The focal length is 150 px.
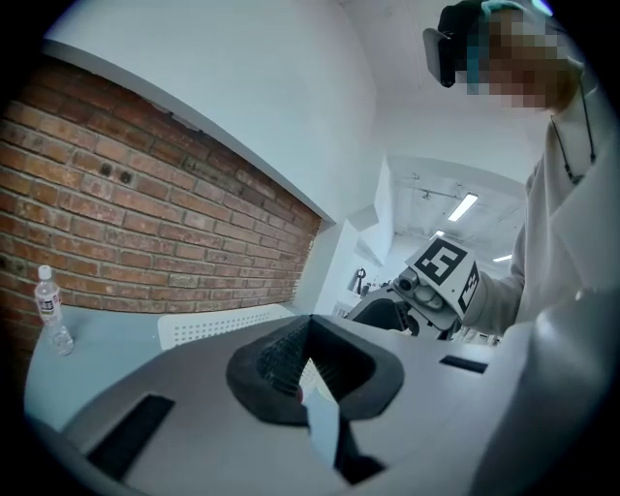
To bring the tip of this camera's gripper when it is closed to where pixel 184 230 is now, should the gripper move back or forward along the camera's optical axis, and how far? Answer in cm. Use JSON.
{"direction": "forward", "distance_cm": 32.2}

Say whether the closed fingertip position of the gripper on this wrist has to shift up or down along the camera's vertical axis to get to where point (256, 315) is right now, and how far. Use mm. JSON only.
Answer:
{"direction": "down", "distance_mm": 160}

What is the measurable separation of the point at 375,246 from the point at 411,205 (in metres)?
2.140

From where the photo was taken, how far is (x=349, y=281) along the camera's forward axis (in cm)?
241.1

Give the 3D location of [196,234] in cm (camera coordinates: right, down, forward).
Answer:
(-42.7, -3.8, 47.0)

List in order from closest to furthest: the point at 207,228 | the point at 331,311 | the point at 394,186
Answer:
the point at 207,228 → the point at 331,311 → the point at 394,186

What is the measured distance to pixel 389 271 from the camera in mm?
5661

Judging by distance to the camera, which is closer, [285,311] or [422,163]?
[285,311]

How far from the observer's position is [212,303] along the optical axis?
0.581 metres

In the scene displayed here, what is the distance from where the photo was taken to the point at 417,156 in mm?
944

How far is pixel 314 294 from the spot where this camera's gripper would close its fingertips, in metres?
1.005

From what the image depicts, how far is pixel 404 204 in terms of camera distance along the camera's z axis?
358.4cm

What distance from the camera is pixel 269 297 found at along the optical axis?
901 millimetres

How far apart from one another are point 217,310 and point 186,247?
0.348m

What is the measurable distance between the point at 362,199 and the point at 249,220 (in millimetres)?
788

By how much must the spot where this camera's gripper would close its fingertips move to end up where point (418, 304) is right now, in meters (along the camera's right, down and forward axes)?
(0.135, 0.025, 0.049)

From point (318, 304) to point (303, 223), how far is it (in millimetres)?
614

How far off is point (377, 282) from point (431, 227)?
287.8cm

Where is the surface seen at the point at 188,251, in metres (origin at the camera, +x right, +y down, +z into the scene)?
(-0.456, 0.024, 0.459)

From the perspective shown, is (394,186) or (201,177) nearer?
(201,177)

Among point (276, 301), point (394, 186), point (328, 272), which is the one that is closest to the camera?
point (276, 301)

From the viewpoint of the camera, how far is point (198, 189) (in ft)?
1.421

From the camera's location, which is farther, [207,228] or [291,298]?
[291,298]

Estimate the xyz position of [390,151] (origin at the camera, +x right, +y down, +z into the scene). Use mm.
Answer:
(716, -828, 1068)

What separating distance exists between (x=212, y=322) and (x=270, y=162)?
544 millimetres

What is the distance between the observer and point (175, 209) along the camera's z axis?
0.389 m

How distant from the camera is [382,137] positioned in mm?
1126
